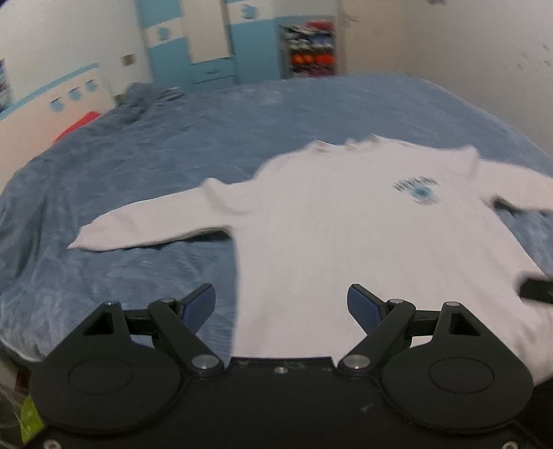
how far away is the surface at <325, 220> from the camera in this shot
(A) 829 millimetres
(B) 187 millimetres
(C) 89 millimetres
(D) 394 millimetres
D
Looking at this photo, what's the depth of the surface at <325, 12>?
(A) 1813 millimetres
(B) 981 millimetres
A
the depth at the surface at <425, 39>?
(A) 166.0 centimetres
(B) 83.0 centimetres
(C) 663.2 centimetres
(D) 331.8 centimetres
A
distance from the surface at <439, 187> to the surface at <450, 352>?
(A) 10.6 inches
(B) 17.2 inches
B
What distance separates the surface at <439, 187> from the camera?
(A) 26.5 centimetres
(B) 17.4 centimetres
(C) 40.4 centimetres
C
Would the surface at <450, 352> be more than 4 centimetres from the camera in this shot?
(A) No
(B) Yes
B
